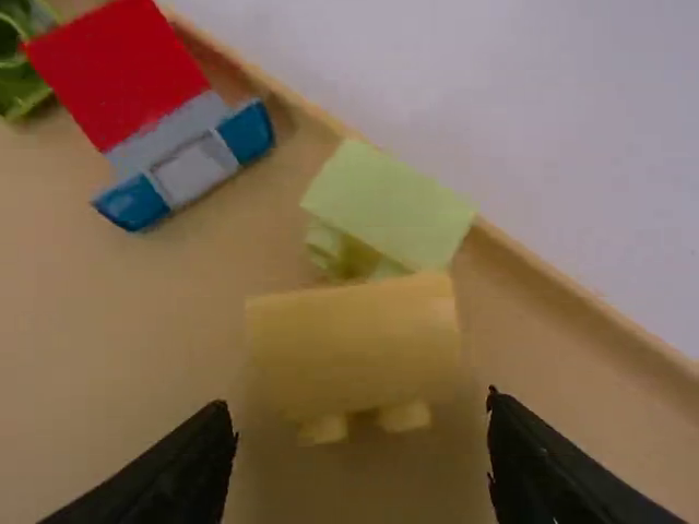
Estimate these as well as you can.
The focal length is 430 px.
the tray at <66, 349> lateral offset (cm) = 7.6 left
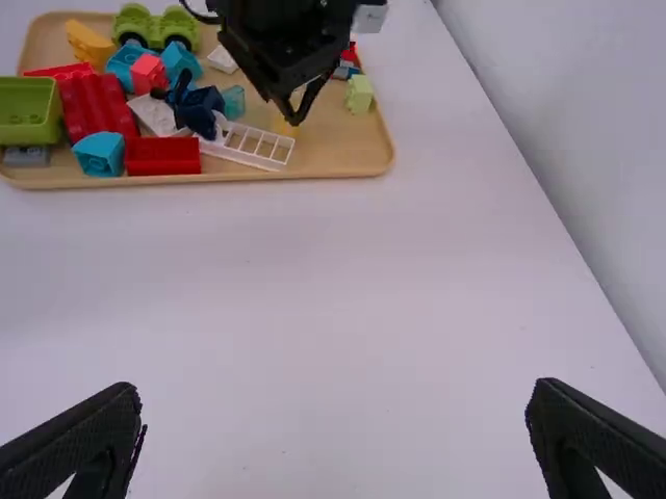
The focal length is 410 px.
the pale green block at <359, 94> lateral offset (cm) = 2.6 right
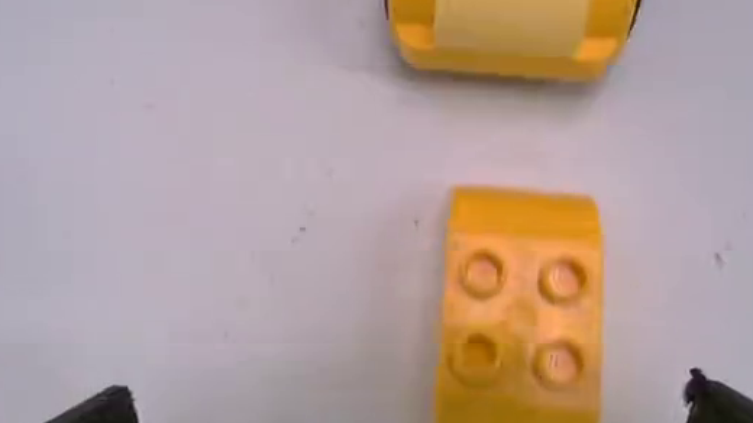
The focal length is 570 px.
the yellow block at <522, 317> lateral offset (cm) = 2.1 right
